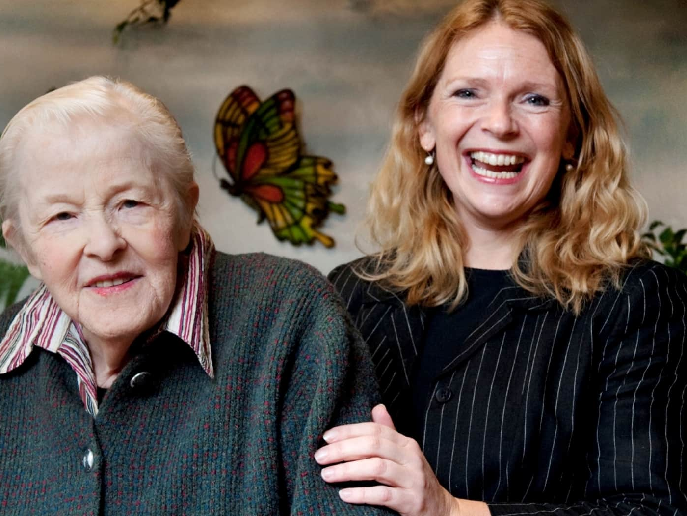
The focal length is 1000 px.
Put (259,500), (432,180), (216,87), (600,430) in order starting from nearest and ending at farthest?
1. (259,500)
2. (600,430)
3. (432,180)
4. (216,87)

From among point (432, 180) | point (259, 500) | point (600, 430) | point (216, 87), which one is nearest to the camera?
point (259, 500)

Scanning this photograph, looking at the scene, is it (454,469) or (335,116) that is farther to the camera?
(335,116)

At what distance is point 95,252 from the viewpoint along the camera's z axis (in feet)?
4.25

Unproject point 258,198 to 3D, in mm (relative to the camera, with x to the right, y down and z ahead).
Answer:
(-284, -200, 3335)

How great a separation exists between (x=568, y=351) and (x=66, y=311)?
0.84 metres

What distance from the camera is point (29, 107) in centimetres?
132

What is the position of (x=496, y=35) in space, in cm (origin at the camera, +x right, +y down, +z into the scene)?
(27, -39, 178)

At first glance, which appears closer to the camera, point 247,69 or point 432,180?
point 432,180

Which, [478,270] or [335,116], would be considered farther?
[335,116]

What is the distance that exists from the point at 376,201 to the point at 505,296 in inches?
16.9

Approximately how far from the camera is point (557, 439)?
1662 millimetres

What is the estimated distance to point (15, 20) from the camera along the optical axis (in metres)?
3.28

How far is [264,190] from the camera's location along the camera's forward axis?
10.9ft

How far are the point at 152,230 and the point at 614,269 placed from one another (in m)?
0.84

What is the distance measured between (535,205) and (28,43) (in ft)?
6.84

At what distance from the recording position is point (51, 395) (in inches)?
57.7

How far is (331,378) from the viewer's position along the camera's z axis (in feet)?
4.43

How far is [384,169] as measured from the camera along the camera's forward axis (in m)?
2.08

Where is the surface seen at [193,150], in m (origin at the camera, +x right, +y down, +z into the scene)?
(-0.50, -0.36, 3.29)

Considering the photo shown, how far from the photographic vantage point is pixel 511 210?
5.88ft

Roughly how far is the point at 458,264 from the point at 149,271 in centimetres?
72

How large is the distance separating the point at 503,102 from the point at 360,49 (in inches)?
66.1
